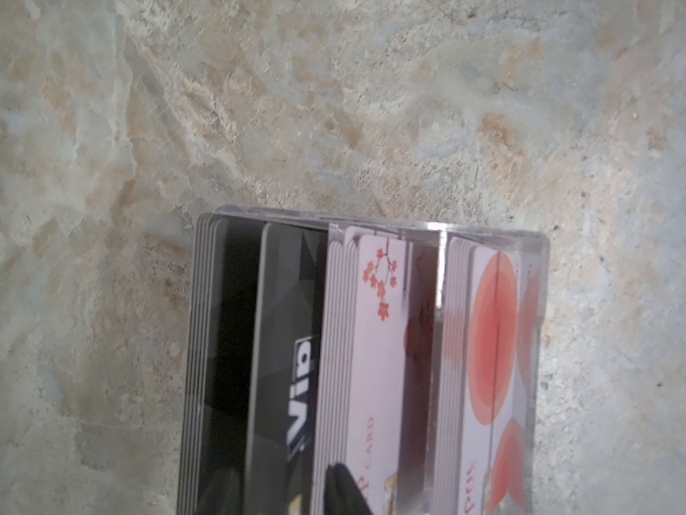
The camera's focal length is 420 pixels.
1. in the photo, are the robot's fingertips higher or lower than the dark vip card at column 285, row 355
Lower
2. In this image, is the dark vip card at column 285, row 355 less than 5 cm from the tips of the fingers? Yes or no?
Yes
